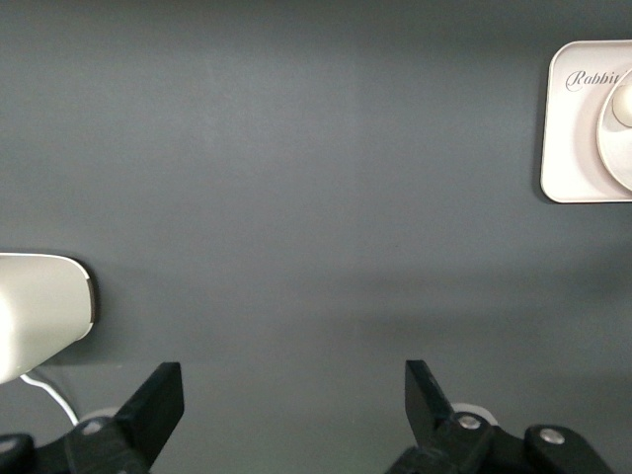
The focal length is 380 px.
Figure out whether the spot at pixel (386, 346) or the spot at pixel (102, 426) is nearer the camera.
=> The spot at pixel (102, 426).
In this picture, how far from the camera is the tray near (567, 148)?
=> 549 millimetres.
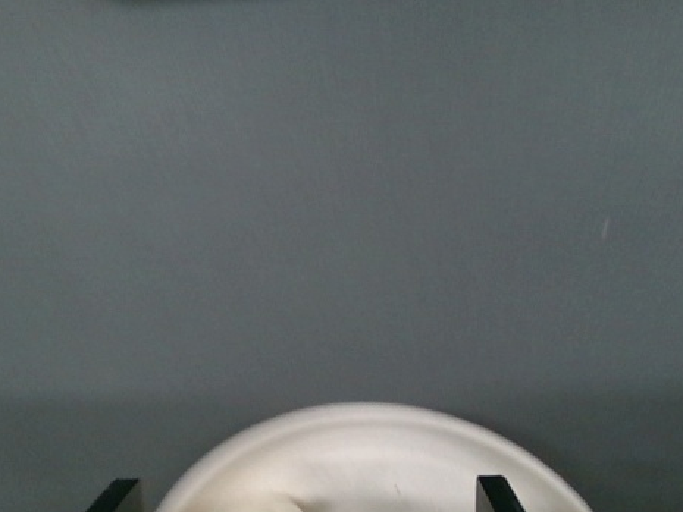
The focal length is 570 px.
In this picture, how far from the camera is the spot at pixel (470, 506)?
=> 224 millimetres.
